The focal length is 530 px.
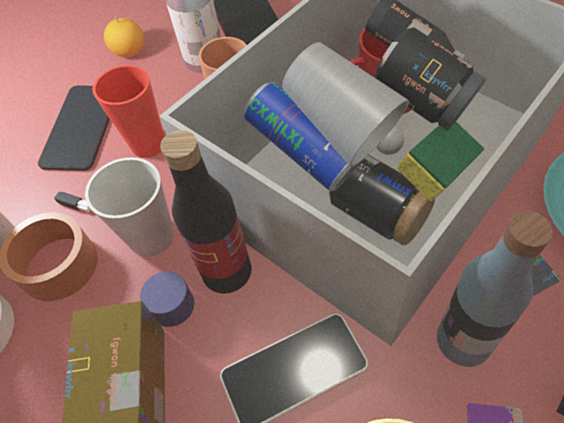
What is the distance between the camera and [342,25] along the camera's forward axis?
0.723m

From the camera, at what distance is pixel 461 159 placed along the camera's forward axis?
0.569 meters

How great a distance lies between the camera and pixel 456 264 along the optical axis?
0.610 m

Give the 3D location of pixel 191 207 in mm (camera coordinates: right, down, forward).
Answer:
(-82, -3, 484)

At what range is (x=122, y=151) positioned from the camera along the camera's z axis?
75.1 cm

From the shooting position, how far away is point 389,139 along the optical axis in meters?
0.674

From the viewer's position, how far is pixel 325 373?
54.7cm

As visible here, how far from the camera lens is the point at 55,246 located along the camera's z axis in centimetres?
67.3

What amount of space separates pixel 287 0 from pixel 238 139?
373 mm

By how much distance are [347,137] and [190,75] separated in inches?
16.10

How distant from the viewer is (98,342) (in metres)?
0.507

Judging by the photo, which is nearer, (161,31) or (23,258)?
(23,258)

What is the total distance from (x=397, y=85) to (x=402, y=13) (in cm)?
12.6

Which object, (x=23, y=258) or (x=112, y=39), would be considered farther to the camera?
(x=112, y=39)

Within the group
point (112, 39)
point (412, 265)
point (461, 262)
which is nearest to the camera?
point (412, 265)

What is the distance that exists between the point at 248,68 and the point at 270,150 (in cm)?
14.5

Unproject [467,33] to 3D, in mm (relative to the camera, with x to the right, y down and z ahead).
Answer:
(250, -240, 699)
